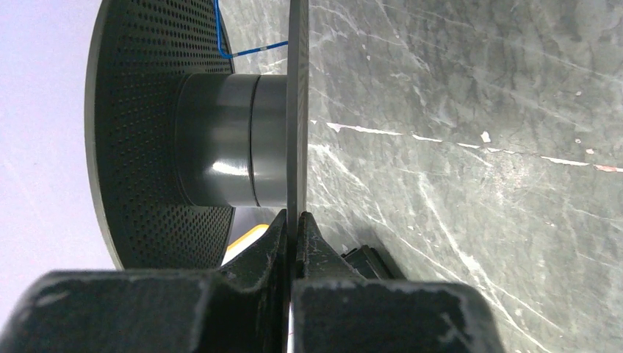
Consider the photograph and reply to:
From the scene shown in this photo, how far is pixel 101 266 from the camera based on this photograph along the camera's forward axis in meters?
0.511

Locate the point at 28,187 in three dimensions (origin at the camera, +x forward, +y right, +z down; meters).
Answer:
(0.430, -0.388, 0.012)

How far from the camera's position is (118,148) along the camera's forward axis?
11.2 cm

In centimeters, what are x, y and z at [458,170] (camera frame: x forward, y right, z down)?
(26.2, 12.3, -0.7)

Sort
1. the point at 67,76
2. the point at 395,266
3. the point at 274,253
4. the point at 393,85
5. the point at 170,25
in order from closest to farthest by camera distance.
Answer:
the point at 274,253
the point at 170,25
the point at 393,85
the point at 395,266
the point at 67,76

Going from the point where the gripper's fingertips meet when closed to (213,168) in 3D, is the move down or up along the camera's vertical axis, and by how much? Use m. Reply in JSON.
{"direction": "up", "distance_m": 0.022}

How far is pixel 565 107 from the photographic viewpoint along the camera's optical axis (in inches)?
7.48

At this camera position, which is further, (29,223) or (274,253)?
(29,223)

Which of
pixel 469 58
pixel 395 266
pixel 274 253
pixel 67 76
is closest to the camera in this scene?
pixel 274 253

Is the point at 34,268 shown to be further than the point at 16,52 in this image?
Yes

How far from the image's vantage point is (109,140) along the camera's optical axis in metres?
0.107

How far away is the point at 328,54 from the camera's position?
1.062ft

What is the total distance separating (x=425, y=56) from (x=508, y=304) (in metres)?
0.224

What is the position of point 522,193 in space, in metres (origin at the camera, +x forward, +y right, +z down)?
(0.230, 0.155, 0.011)

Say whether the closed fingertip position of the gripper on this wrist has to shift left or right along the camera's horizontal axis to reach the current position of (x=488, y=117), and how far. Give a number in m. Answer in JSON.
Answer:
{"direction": "right", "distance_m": 0.134}

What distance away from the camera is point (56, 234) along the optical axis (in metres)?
0.463

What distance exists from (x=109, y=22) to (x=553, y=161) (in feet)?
0.827

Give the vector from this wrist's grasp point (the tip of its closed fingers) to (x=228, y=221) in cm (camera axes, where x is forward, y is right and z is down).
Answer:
(6.5, -4.9, 1.2)

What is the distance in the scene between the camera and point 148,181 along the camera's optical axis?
12.9 cm

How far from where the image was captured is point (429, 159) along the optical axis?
0.280m

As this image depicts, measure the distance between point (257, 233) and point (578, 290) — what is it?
17.27 inches

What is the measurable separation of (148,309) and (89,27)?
1.770ft

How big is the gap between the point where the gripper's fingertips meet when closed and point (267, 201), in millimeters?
24

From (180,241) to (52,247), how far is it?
0.451 metres

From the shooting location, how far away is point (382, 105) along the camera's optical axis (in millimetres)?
296

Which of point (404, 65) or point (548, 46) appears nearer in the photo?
point (548, 46)

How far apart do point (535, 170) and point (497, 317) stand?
15.3 cm
